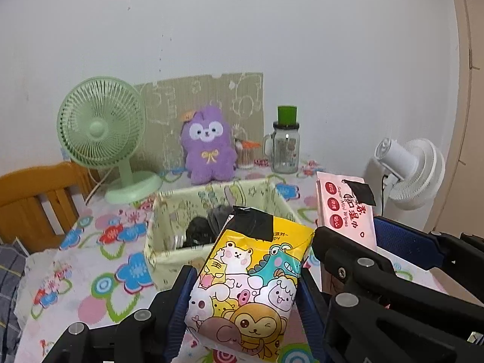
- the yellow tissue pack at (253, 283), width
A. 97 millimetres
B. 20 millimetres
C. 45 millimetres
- C. 45 millimetres
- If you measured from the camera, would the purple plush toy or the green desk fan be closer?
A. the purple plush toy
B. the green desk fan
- B. the green desk fan
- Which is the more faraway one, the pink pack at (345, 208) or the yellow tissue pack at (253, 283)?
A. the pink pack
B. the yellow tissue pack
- A. the pink pack
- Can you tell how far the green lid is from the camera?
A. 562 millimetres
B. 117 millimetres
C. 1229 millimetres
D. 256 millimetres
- A. 562 millimetres
